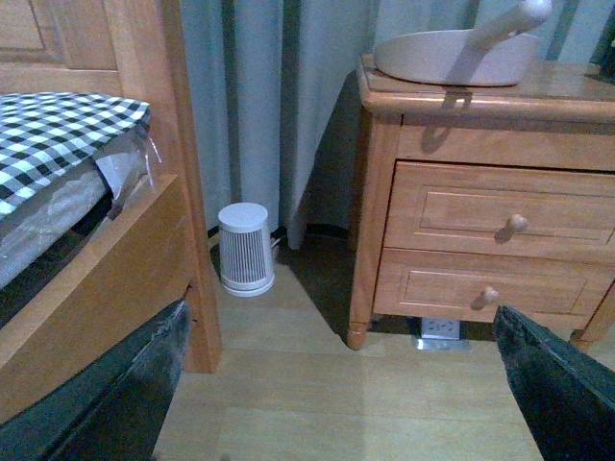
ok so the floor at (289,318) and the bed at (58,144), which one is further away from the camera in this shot The floor.
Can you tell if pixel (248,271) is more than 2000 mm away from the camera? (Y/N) N.
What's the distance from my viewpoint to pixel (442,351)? 782 mm.
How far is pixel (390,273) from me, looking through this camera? 663 mm.
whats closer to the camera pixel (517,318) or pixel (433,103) Pixel (517,318).
